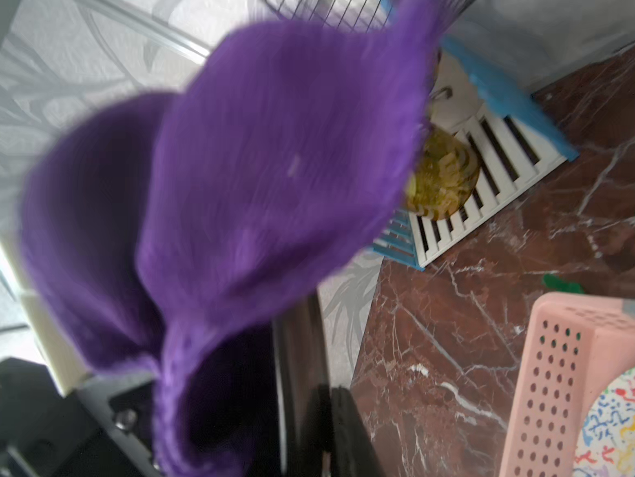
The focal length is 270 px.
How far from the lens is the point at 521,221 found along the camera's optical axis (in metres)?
0.411

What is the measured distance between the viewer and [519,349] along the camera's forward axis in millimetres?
362

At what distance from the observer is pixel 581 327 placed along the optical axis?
11.57 inches

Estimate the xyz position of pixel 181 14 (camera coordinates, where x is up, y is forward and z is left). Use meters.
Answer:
(0.437, 0.572, 0.286)

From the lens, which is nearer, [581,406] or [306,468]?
[306,468]

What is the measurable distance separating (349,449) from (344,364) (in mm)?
754

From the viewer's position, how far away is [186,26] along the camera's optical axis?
0.599 meters

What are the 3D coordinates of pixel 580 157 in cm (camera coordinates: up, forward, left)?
(9.9, 36.4, -34.1)

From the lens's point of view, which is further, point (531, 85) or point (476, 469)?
point (531, 85)

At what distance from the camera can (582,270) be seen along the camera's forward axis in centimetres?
32.6

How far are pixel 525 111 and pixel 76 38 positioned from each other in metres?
0.863

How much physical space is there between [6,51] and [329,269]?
2.894 ft

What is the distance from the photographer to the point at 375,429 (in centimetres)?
56.4

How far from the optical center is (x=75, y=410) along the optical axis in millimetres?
108

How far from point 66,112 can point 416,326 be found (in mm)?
843

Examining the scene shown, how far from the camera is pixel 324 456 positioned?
2.58 inches

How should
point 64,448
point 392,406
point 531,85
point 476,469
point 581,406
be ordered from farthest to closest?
point 392,406 → point 531,85 → point 476,469 → point 581,406 → point 64,448
